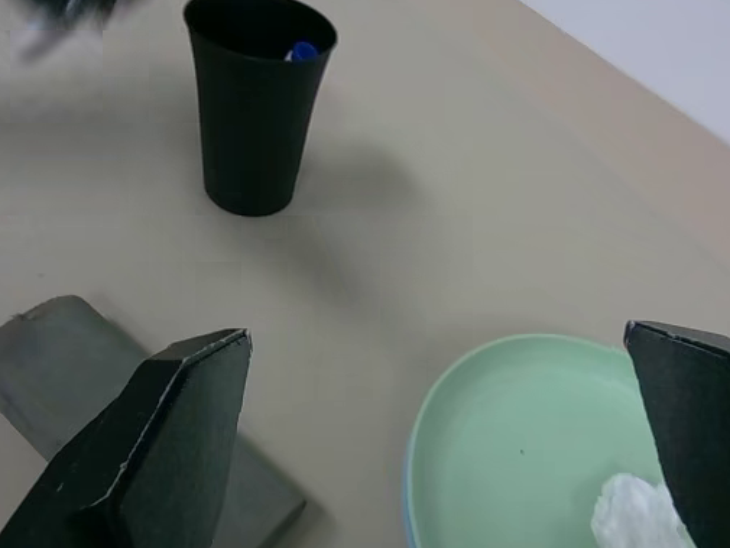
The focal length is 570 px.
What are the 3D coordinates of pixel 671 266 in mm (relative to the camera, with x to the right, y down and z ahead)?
(239, -5, 438)

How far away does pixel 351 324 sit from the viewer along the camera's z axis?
32.6cm

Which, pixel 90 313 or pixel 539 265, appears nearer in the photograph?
pixel 90 313

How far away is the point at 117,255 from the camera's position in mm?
324

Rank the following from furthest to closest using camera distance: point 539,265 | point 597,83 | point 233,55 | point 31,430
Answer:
point 597,83 → point 539,265 → point 233,55 → point 31,430

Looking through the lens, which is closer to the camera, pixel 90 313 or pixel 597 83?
pixel 90 313

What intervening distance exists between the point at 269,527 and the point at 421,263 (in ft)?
0.656

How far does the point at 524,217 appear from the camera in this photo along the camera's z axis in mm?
433

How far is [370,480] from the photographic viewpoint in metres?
0.262

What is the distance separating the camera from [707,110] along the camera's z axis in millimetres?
648

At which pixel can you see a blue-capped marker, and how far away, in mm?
(301, 49), 325 mm

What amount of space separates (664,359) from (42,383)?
0.787 ft

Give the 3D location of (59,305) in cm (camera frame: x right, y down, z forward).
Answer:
(-14.3, 1.5, 26.6)

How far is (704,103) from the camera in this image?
649mm

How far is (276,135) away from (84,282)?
0.133 m

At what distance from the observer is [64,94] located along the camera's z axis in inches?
16.06

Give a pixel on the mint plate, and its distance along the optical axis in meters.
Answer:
(526, 444), 0.288 meters

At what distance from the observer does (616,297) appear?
0.397 meters

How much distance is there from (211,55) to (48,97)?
186mm

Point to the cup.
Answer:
(255,96)
